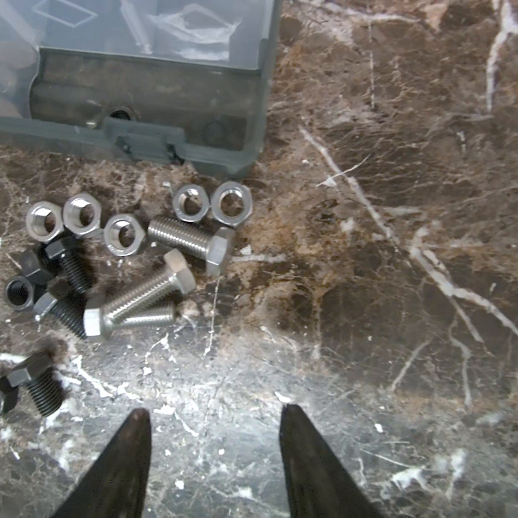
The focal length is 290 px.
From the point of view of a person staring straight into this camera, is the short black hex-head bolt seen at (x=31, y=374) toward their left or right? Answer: right
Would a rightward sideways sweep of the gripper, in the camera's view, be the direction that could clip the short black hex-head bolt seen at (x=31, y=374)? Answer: no
